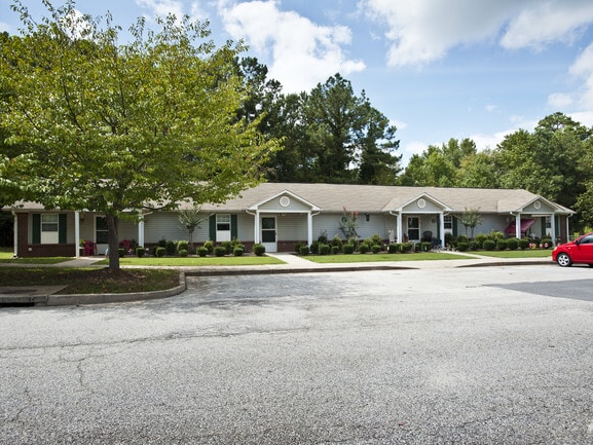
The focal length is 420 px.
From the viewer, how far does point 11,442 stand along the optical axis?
2.87 metres

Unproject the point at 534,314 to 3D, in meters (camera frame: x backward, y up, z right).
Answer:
(-7.42, -1.60, 4.12)

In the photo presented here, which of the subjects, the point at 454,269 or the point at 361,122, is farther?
the point at 361,122

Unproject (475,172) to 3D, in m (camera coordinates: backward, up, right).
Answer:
(-55.62, 6.57, 23.30)

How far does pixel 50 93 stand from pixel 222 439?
33.8 feet

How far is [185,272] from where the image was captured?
15116 mm

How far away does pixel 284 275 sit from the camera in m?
15.4

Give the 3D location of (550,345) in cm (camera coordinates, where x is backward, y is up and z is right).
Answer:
(-542, -156, 321)

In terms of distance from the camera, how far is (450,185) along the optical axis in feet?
219

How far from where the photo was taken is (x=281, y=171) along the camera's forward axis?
1726 inches

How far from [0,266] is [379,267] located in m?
14.3

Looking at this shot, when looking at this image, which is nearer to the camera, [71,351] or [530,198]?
[71,351]

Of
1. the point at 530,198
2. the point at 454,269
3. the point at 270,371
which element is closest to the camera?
the point at 270,371

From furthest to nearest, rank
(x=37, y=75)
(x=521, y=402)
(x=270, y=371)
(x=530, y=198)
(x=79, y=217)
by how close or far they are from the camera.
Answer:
(x=530, y=198) > (x=79, y=217) > (x=37, y=75) > (x=270, y=371) > (x=521, y=402)

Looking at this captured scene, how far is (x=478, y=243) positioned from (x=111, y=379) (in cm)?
2638

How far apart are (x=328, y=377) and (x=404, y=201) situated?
24415 mm

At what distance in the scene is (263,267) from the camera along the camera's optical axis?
17.0 meters

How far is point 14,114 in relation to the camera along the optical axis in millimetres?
9758

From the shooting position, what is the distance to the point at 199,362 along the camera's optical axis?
473cm

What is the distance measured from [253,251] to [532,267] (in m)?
13.7

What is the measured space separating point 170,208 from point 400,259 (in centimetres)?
1203

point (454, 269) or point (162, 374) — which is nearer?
point (162, 374)

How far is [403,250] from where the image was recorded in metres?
24.8
